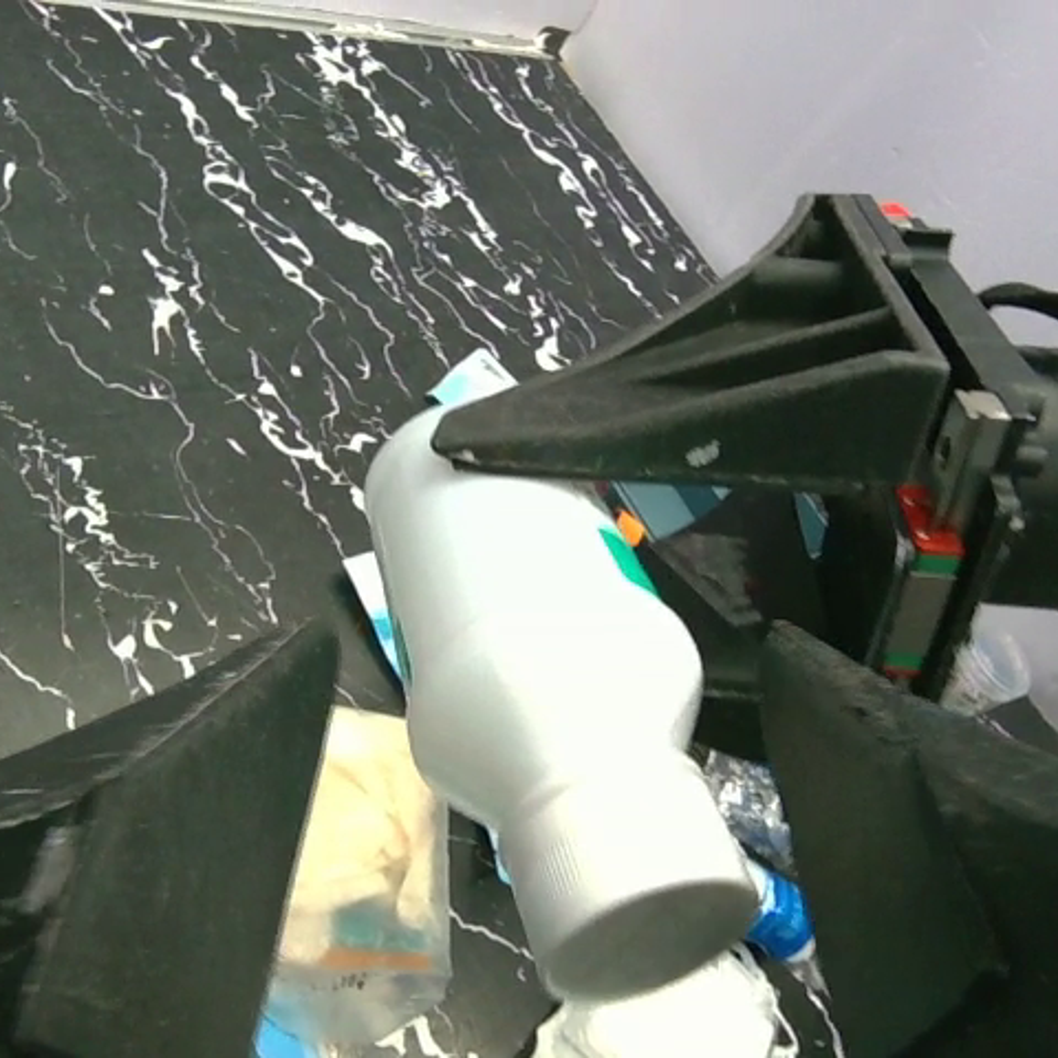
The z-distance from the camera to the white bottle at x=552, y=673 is 11.2 cm.
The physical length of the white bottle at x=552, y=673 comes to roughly 7.6 cm.
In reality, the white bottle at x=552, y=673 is 4.2 cm wide.
